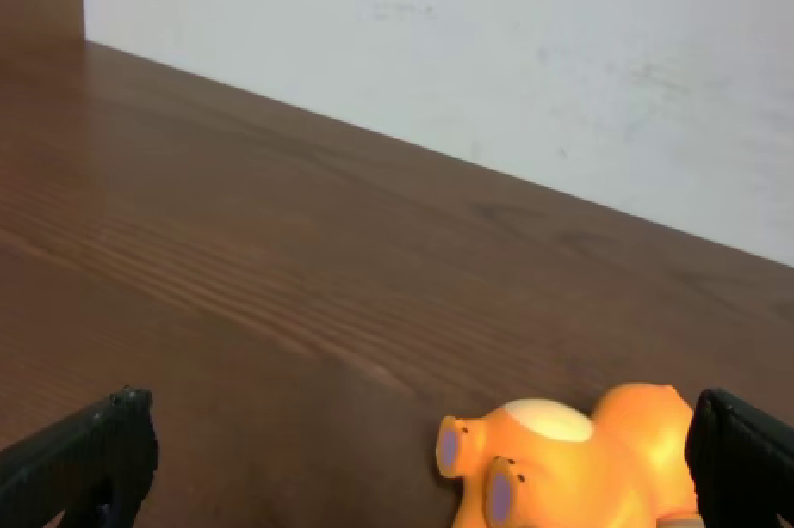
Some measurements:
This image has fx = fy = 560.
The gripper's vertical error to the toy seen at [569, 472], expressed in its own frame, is 4.3 inches down.
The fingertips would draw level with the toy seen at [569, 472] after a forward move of 3.2 inches.
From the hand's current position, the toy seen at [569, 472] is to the right.
